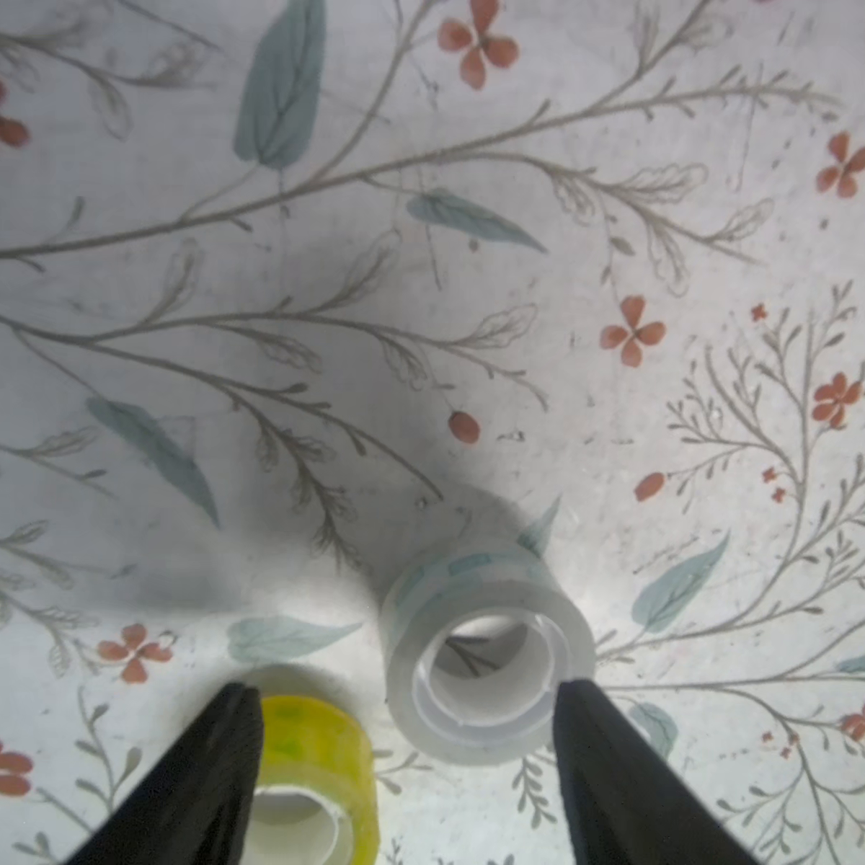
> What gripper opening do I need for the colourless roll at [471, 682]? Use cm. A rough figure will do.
Around 5 centimetres across.
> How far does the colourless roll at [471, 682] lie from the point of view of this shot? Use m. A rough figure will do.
Close to 0.12 metres.
